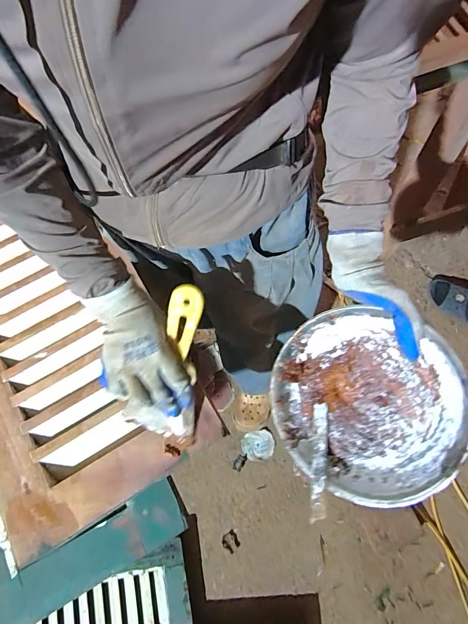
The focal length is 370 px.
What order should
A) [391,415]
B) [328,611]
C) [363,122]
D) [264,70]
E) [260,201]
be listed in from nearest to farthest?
[264,70] → [363,122] → [260,201] → [391,415] → [328,611]

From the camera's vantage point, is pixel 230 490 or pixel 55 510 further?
pixel 230 490

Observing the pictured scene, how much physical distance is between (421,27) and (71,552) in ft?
2.192

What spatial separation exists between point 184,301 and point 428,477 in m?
0.320

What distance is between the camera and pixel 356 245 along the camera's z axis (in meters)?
0.389

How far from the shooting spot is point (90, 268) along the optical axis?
0.400m

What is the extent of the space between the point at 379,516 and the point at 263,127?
41.49 inches

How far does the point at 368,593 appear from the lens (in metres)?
1.015

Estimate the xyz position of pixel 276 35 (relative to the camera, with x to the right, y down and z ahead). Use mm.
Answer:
(23, -150, 197)

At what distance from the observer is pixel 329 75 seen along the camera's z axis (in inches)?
13.66

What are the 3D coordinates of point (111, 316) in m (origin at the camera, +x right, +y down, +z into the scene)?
(-0.142, 0.005, 0.427)

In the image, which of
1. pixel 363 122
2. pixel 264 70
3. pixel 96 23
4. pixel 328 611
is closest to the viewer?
pixel 96 23

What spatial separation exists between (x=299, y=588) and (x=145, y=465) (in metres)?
0.839

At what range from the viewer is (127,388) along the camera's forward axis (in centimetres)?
42.9

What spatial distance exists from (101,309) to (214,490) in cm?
90.4

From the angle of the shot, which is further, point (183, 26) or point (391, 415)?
point (391, 415)

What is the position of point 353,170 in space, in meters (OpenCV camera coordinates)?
(0.119, -0.141, 0.364)

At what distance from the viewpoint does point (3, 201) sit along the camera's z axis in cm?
34.7

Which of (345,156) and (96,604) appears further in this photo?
(96,604)

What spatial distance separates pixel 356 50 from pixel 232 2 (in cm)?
17.9

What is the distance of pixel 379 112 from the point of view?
33.1 cm

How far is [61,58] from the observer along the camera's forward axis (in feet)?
0.580

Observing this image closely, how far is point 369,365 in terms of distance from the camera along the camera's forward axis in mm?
456
